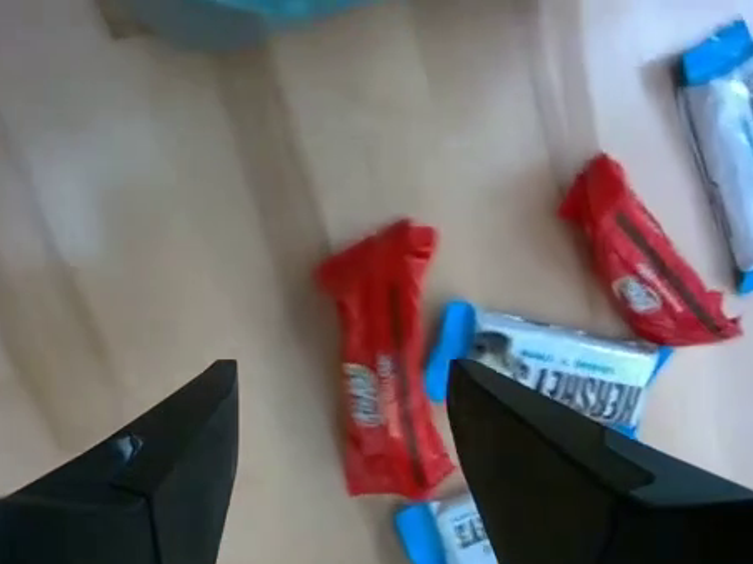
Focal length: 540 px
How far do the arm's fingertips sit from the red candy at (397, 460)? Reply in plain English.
approx 2.5 inches
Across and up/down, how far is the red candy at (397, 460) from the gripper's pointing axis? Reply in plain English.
It's 0.6 inches to the right and 1.8 inches down in the gripper's frame.
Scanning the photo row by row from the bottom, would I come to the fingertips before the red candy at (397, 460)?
No.
